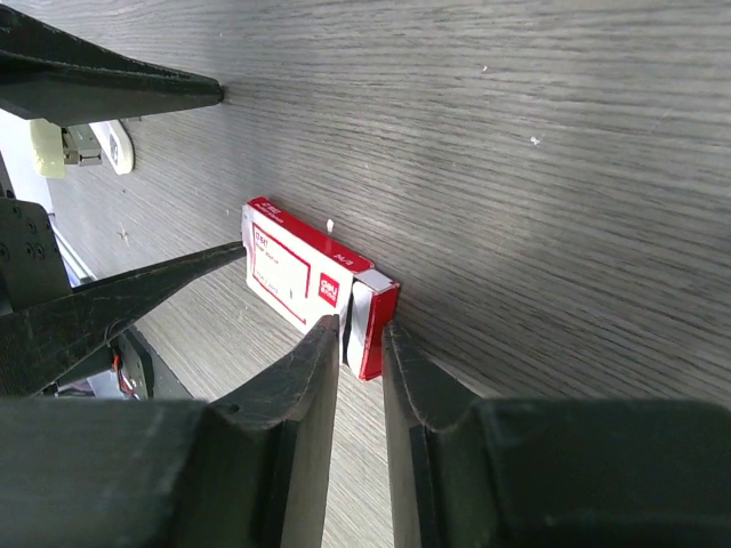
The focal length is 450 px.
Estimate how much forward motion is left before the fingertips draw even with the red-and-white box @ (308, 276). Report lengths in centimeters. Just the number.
2.0
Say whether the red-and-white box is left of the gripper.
yes
